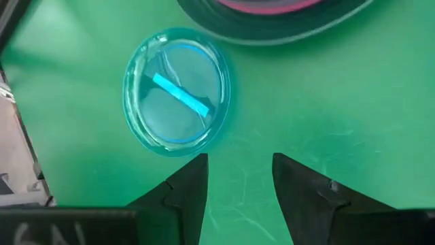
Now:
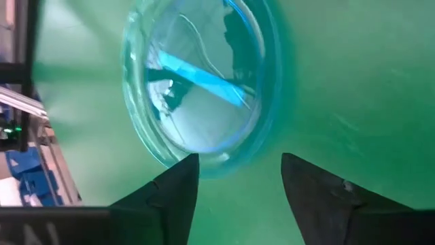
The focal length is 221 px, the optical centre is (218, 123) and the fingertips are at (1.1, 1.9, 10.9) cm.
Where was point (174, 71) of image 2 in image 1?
[162, 88]
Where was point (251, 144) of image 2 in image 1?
[205, 141]
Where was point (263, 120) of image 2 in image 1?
[216, 128]
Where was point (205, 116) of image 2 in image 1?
[180, 120]
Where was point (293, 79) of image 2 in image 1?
[236, 108]
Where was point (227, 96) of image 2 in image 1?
[197, 110]
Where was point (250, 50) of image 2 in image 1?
[215, 86]
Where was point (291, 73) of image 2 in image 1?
[235, 104]
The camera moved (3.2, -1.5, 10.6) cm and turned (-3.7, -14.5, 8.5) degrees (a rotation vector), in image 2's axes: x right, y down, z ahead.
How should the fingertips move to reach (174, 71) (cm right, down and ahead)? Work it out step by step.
Match in image 1: (162, 88)
Lens distortion: small
Without the rotation = (162, 88) rotated by (3.7, 14.5, -8.5) degrees = (213, 79)
Parallax in x = 213 - 174 = 39 px
Pixels from centre = 213 - 218 = -5 px
Depth = (focal length * move right - pixels from centre * move ahead) / parallax = (221 * 3.2 - (-5) * 10.6) / 39 = (707.2 - (-53)) / 39 = 760.2 / 39 = 19.5 cm
Right of the camera = (x - centre x) * depth / focal length = (174 - 218) * 19.5 / 221 = -3.9 cm
Down from the camera = (y - centre y) * depth / focal length = (71 - 123) * 19.5 / 221 = -4.6 cm
Offset = (right, down, depth) - fingertips = (-3.9, -4.6, 19.5) - (1.1, 1.9, 10.9) = (-5.0, -6.5, 8.6) cm
Between the fingers? no
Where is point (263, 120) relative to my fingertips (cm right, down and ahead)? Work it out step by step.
Match in image 1: (216, 128)
Lens distortion: small, but there's too little parallax to triangulate reliably
Depth by eye: about 14.6 cm
Right of the camera = (x - centre x) * depth / focal length = (263 - 218) * 14.6 / 221 = 3.0 cm
Down from the camera = (y - centre y) * depth / focal length = (120 - 123) * 14.6 / 221 = -0.2 cm
Offset = (right, down, depth) - fingertips = (3.0, -0.2, 14.6) - (1.1, 1.9, 10.9) = (1.9, -2.1, 3.7) cm
Between the fingers? no
